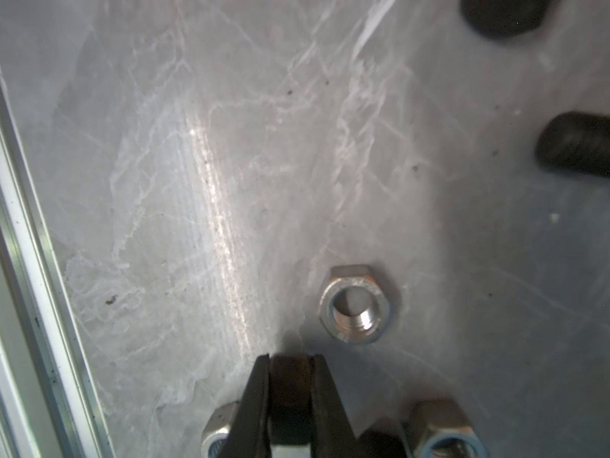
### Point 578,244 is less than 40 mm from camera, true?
No.

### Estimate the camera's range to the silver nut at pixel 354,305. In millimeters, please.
About 104 mm.

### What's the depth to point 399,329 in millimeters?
About 104 mm.

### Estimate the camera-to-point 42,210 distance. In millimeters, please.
About 108 mm.

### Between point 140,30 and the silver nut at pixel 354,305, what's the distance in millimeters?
About 131 mm.

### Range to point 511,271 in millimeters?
About 97 mm.

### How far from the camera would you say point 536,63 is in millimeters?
About 87 mm.

